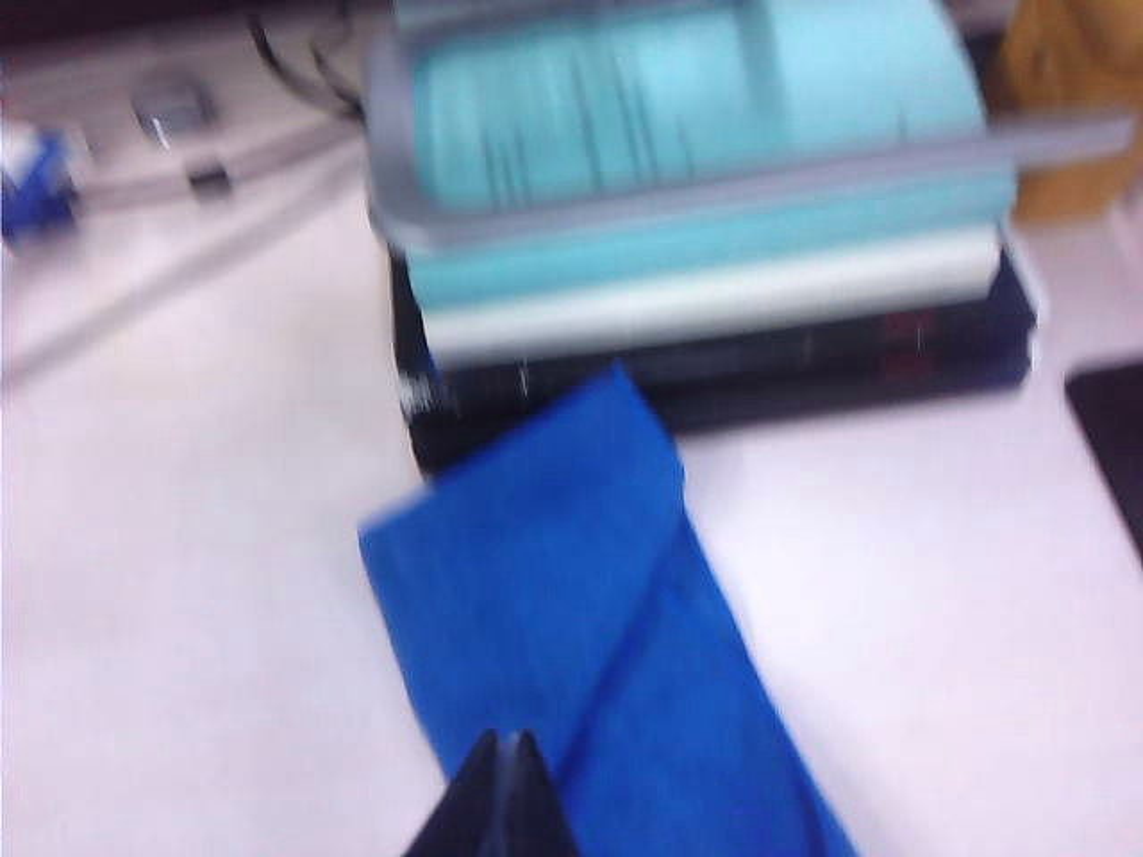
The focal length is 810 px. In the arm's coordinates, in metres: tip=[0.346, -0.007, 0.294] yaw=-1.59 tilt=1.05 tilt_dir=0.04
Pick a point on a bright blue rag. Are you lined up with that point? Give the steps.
Bright blue rag: pixel (554, 606)
Where the gripper would land if lowered straight down: (626, 829)
Gap right in the picture: about -0.031 m
Gap up in the picture: about 0.085 m
Picture right, in the arm's axes = (cos(yaw), sin(yaw)) = (cos(-1.59), sin(-1.59)) = (-0.019, -1.000)
Picture up, in the arm's axes = (-sin(yaw), cos(yaw)) = (1.000, -0.019)
Move = gap right * picture right + gap up * picture up = -0.031 * (-0.019, -1.000) + 0.085 * (1.000, -0.019) = (0.086, 0.029) m
Target = tip + move = (0.346, -0.007) + (0.086, 0.029) = (0.432, 0.022) m
Distance to move = sqrt(0.086^2 + 0.029^2) = 0.091 m
Lined up (within 0.02 m)? 0.091 >= 0.02, so no
